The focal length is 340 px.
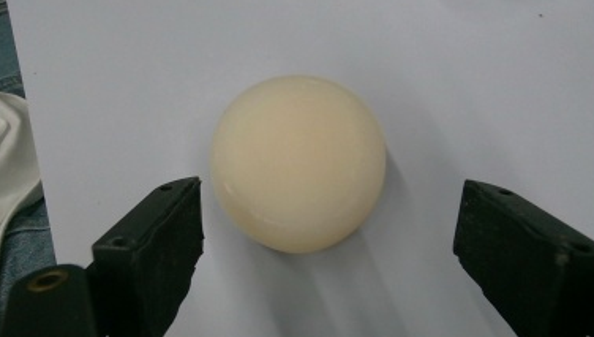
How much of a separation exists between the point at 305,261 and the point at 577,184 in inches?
4.89

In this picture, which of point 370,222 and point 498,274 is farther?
point 370,222

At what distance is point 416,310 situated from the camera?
135 millimetres

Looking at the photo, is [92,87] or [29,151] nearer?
[92,87]

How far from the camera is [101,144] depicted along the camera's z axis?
0.162m

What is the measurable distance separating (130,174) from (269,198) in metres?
0.079

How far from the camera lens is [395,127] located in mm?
161

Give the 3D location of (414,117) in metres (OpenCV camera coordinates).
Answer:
(0.056, -0.024, 0.163)

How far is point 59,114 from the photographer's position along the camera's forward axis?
16.7cm

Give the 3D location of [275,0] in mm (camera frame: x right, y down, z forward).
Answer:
(-12, -91, 187)

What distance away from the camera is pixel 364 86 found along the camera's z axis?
0.554ft

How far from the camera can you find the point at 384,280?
0.458 feet

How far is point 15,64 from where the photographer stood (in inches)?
11.57

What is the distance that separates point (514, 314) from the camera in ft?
0.243

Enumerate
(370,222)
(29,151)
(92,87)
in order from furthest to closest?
(29,151)
(92,87)
(370,222)

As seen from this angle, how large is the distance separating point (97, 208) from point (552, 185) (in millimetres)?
202

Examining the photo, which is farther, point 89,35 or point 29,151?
point 29,151

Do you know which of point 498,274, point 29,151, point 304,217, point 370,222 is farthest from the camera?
point 29,151

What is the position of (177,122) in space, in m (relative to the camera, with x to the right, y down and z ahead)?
(-0.057, -0.022, 0.165)

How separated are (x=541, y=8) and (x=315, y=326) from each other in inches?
7.75

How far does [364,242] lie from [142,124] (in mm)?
117

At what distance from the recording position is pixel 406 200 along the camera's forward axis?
0.492ft

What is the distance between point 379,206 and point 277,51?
0.307 feet
